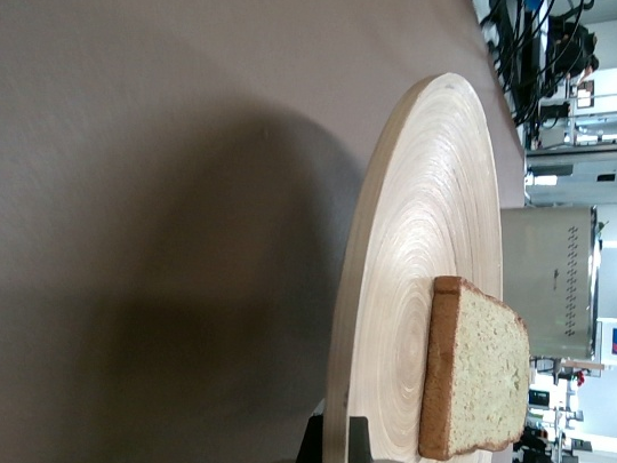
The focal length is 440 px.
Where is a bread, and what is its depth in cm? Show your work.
Position in the image: (477, 367)
Endpoints: (469, 450), (485, 295)
Apparent span = √((485 - 469)² + (450 - 295)²) = 156 px
Actual span ≈ 10.5 cm
Depth = focal length · actual span / apparent span = 440 · 10.5 / 156 = 29.6 cm
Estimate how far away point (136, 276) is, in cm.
16.8
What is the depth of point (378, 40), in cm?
37.0
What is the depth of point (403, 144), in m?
0.224
